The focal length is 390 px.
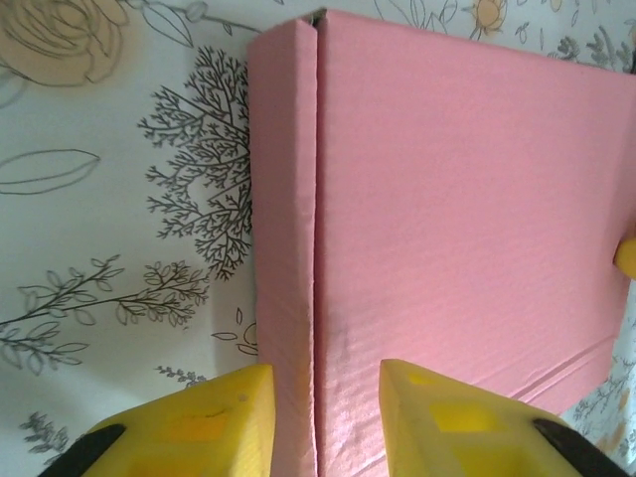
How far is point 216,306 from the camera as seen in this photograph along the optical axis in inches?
4.27

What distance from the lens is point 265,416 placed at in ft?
0.264

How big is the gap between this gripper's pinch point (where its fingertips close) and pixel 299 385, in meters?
0.007

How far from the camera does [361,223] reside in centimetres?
9.2

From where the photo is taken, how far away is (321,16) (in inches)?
3.03

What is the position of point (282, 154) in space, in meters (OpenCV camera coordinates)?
(-0.009, -0.019, 0.086)

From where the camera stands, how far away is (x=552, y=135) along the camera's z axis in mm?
133

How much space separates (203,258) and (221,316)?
0.018 meters

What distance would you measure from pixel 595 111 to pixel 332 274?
0.432 ft

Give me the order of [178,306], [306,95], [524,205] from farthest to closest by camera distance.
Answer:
[524,205]
[178,306]
[306,95]

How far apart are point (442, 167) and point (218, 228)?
63mm

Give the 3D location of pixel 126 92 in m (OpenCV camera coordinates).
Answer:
(-0.044, -0.033, 0.086)

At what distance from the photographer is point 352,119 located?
3.33 inches

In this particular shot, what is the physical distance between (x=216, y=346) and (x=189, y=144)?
0.056m

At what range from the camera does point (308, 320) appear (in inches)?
3.54

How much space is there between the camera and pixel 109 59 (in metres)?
0.083

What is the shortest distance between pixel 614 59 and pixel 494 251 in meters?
0.165

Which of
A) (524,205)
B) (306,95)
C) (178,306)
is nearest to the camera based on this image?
(306,95)

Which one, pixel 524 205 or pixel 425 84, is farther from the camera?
pixel 524 205

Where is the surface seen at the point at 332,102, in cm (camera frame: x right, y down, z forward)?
(0.2, -2.8, 8.1)

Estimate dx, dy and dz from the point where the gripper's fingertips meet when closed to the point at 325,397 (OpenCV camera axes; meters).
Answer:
(-0.001, 0.005, 0.002)

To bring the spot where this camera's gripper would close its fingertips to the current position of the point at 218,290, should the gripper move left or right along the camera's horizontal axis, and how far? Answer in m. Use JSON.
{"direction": "left", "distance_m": 0.031}

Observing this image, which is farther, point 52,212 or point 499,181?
point 499,181

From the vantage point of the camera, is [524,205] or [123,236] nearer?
[123,236]

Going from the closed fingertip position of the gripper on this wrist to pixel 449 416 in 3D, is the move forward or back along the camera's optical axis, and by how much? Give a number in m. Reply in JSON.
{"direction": "back", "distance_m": 0.022}

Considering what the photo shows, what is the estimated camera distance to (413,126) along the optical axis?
0.095 meters
